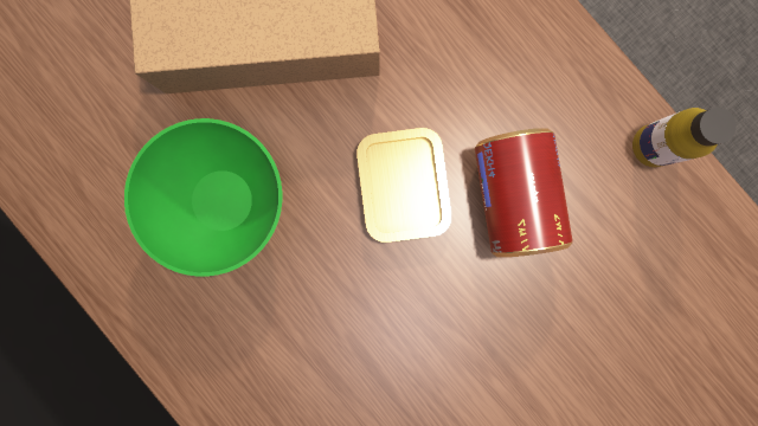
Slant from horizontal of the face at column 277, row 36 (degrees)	0
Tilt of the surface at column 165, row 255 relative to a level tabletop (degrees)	66
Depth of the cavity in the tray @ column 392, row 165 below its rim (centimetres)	1
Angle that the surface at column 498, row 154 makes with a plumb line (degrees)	49
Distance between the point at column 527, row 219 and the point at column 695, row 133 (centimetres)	16
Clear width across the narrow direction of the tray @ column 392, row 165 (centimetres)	7
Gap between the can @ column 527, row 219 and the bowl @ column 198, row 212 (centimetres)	18
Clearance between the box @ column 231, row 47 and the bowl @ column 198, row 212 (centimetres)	4
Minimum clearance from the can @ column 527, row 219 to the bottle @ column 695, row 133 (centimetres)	9
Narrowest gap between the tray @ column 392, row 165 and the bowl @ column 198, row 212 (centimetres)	8
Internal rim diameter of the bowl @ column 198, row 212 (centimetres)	13
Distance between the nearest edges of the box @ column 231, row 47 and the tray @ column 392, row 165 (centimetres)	6
